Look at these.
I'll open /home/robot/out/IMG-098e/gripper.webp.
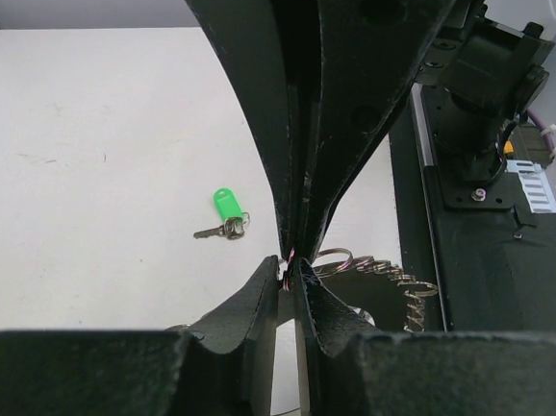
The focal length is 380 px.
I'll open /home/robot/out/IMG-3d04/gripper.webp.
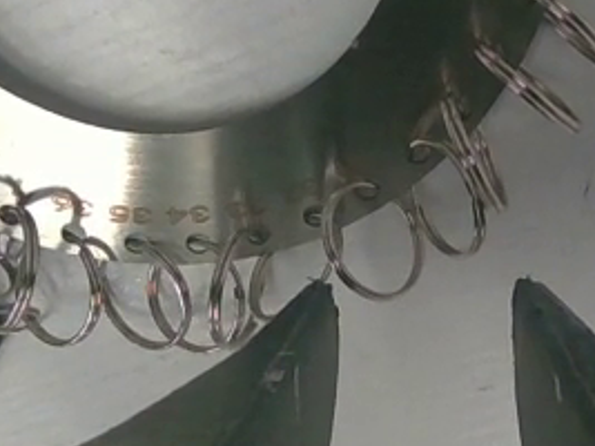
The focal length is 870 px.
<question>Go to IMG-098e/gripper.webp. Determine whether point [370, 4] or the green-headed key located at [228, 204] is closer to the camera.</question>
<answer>Point [370, 4].</answer>
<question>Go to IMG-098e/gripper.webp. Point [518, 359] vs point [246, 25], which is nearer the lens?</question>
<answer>I'd say point [518, 359].</answer>
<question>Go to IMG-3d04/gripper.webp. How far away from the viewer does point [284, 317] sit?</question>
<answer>About 5 inches from the camera.</answer>
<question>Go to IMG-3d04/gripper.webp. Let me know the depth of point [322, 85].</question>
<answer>It's about 6 inches away.</answer>
